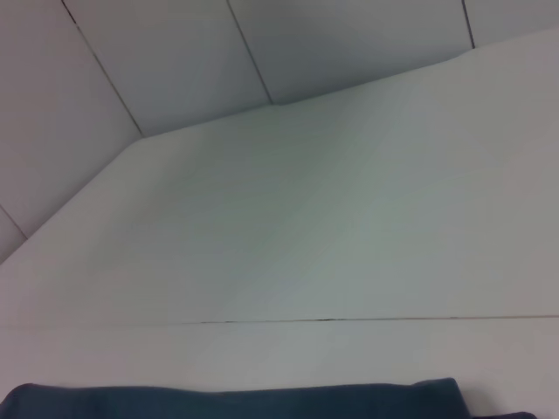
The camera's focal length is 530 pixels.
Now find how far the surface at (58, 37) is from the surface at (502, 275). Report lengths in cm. 99 centimeters
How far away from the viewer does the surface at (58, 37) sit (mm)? 1080 millimeters
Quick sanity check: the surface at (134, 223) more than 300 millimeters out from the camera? yes
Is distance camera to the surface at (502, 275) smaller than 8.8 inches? no
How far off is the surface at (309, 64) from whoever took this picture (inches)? 38 inches
